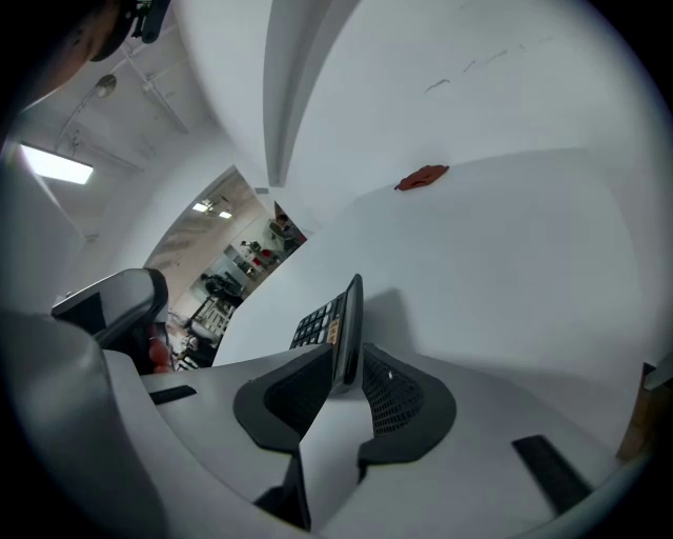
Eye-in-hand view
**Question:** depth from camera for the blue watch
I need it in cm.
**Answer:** I'd need a view that shows the blue watch, and this one doesn't.

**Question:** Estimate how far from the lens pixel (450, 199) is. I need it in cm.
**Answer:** ~25.6 cm

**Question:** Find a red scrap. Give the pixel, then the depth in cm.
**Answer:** (421, 178), 38.9 cm

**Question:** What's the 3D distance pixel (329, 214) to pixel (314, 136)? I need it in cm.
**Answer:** ~78.1 cm

